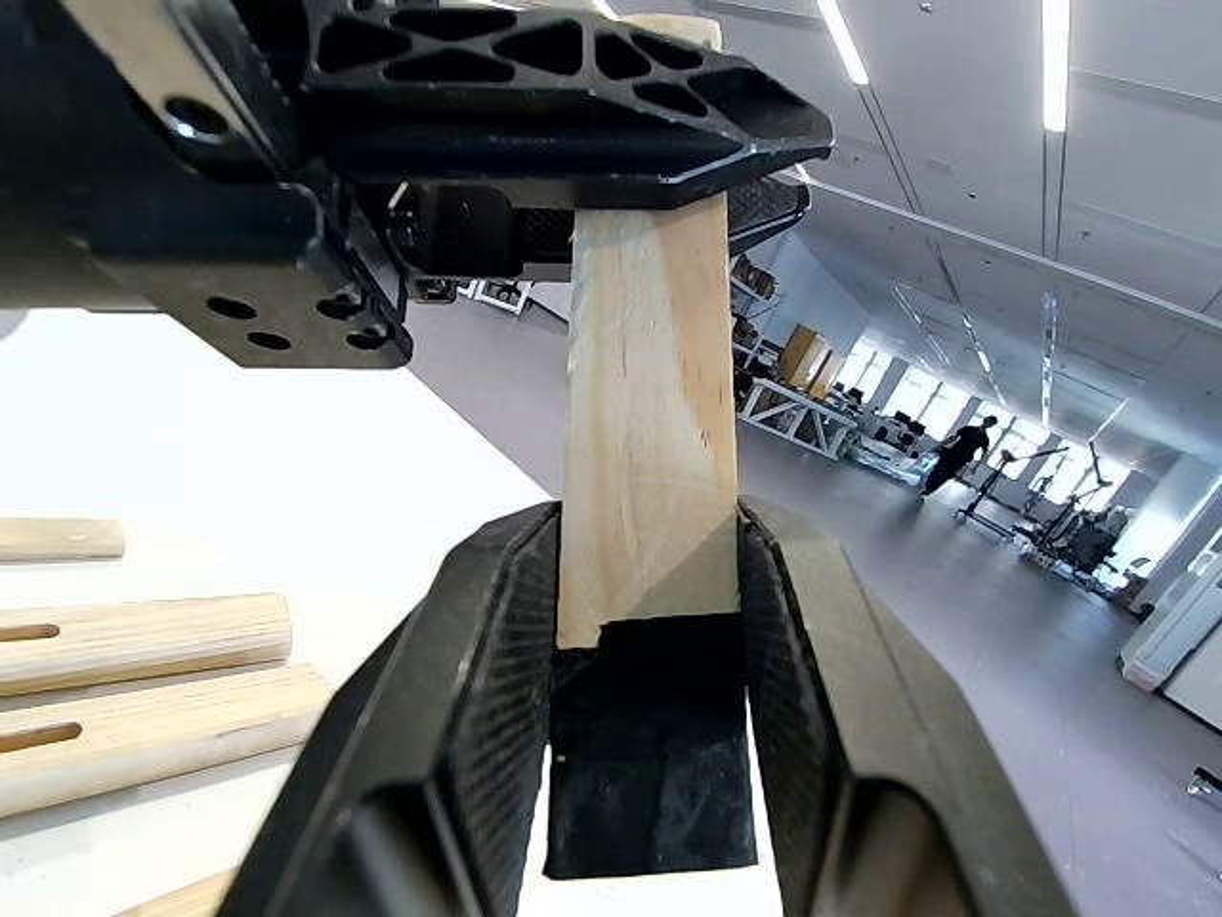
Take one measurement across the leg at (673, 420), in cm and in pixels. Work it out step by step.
Real span ≈ 2.9 cm
Opposite edges: (568, 420), (734, 420)
Span in pixels = 734 - 568 = 166 px
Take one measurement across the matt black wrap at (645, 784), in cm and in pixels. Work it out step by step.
Real span ≈ 3.7 cm
Opposite edges: (636, 622), (651, 873)
Span in pixels = √((651 - 636)² + (873 - 622)²) = 251 px
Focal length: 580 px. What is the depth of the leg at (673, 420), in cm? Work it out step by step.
Depth = focal length × real span / span in pixels = 580 × 2.9 / 166 = 10.1 cm
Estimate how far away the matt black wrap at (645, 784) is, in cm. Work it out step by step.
Depth = focal length × real span / span in pixels = 580 × 3.7 / 251 = 8.5 cm
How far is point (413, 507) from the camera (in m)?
0.53
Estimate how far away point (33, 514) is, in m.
0.33
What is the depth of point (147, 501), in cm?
38.6
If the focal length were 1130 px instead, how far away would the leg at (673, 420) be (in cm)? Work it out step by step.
Depth = focal length × real span / span in pixels = 1130 × 2.9 / 166 = 19.7 cm
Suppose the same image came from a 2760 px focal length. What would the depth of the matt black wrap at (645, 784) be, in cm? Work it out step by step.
Depth = focal length × real span / span in pixels = 2760 × 3.7 / 251 = 40.7 cm
